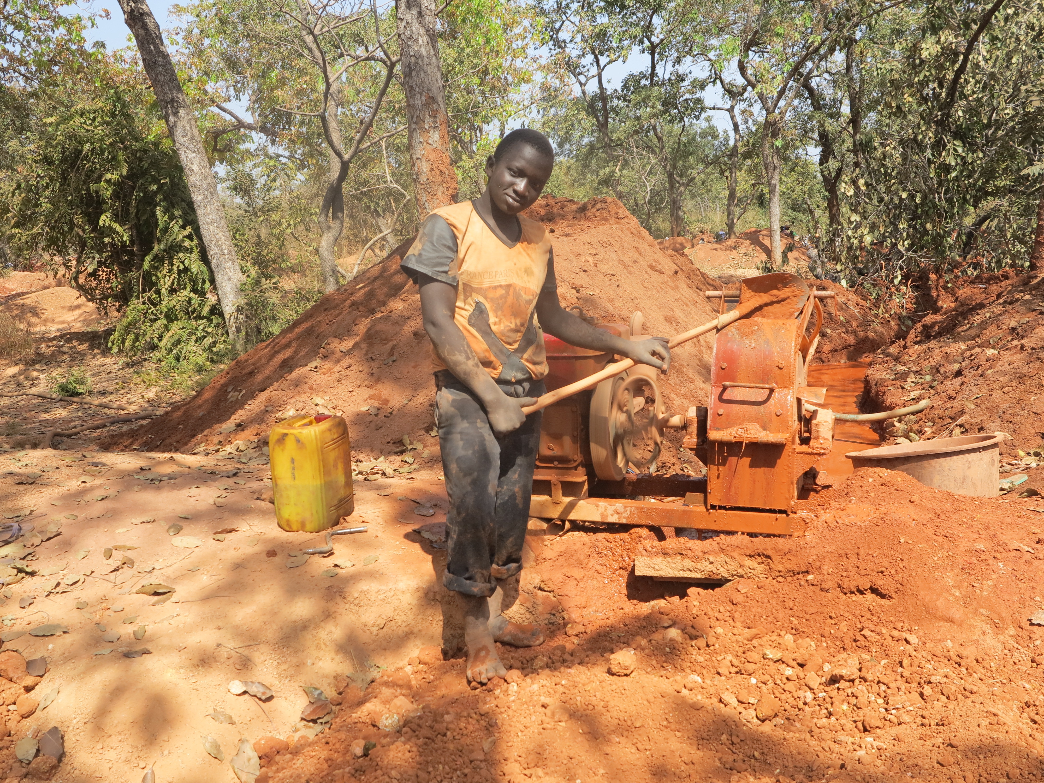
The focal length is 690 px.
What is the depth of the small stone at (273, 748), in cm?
257.0
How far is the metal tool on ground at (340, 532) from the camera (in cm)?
365.6
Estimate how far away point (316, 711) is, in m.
2.754
